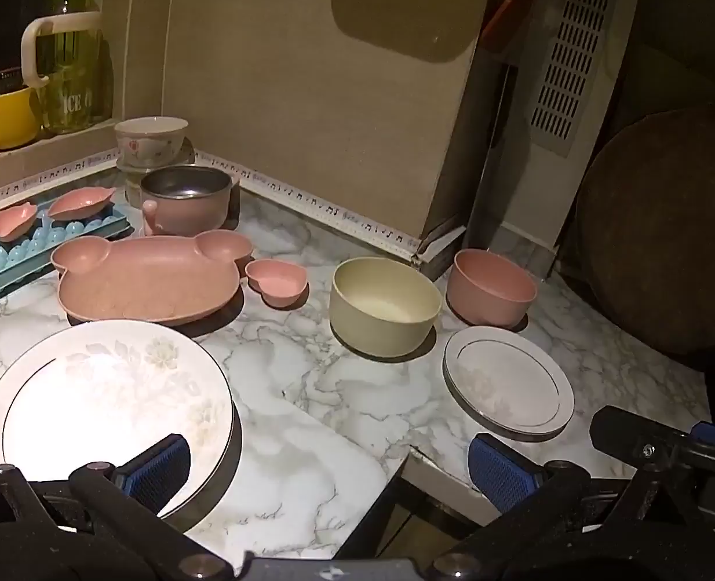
Input: Farther one, the small pink heart dish at <276, 281> or the large white plate at <109, 405>?
Output: small pink heart dish
Input: Between the floral bowl at <152, 139> and the blue ice tray at <40, 240>, which is further from where the shot was taken?
Output: floral bowl
Input: Please determine how far apart the point at <625, 146> and the small pink heart dish at <276, 281> are. Use centimeters. Just the number.
Output: 52.3
Input: Say the depth of the marble counter at <311, 353>. Use centimeters. Just the number.
Output: 42.4
Input: Camera-to-pink bear-shaped plate at <149, 274> range in centimeters? Just the number.
Output: 46.5
Input: Please determine how far apart the floral bowl at <152, 139> and the point at <553, 116> are. Use centimeters. Just the number.
Output: 58.7
